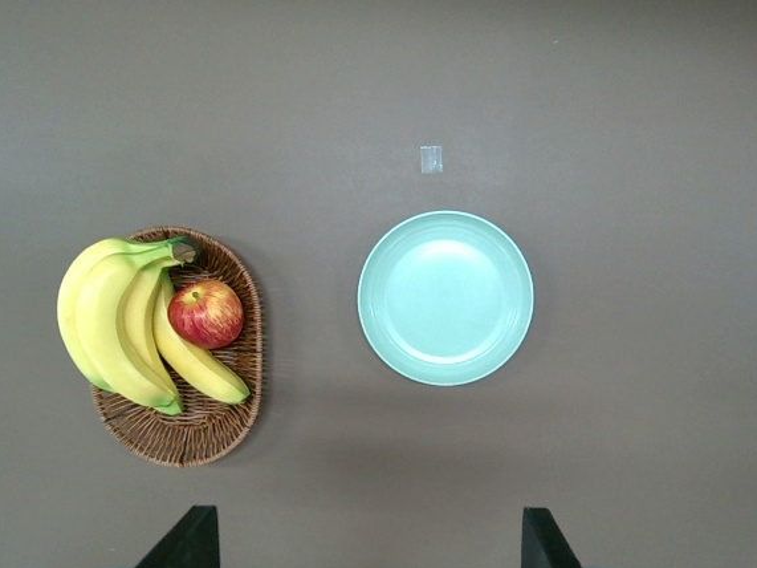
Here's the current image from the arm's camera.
Prompt: If the red-yellow apple were dragged vertically to the bottom of the photo, would the bottom-right quarter contain it?
Response: No

Prompt: Relative to the gripper in the camera image, which side does the red-yellow apple occupy, right or left?
Response: Left

